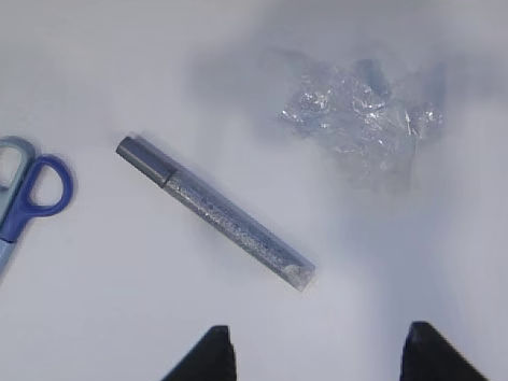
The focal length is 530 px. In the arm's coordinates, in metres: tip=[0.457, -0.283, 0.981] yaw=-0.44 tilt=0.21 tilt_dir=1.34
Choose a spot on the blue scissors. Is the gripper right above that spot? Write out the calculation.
Blue scissors: pixel (13, 206)
Spot straight below the gripper: (323, 199)
Offset right in the picture ≈ -0.177 m
Offset up in the picture ≈ -0.003 m
Picture right, in the arm's axes = (cos(yaw), sin(yaw)) = (cos(-0.44), sin(-0.44)) = (0.905, -0.426)
Picture up, in the arm's axes = (-sin(yaw), cos(yaw)) = (0.426, 0.905)
Move = offset right · picture right + offset up · picture up = -0.177 · (0.905, -0.426) + (-0.003) · (0.426, 0.905) = (-0.161, 0.073) m
Goal = tip + move = (0.457, -0.283) + (-0.161, 0.073) = (0.296, -0.210) m
Distance to move = √((-0.161)² + 0.073²) = 0.177 m
Lined up (within 0.02 m)? 0.177 ≥ 0.02, so no
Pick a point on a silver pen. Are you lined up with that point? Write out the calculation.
Silver pen: pixel (171, 178)
Spot straight below the gripper: (323, 199)
Offset right in the picture ≈ -0.084 m
Offset up in the picture ≈ 0.014 m
Picture right, in the arm's axes = (cos(yaw), sin(yaw)) = (cos(-0.44), sin(-0.44)) = (0.905, -0.426)
Picture up, in the arm's axes = (-sin(yaw), cos(yaw)) = (0.426, 0.905)
Move = offset right · picture right + offset up · picture up = -0.084 · (0.905, -0.426) + 0.014 · (0.426, 0.905) = (-0.070, 0.048) m
Goal = tip + move = (0.457, -0.283) + (-0.070, 0.048) = (0.387, -0.235) m
Distance to move = √((-0.070)² + 0.048²) = 0.085 m
Lined up (within 0.02 m)? 0.085 ≥ 0.02, so no
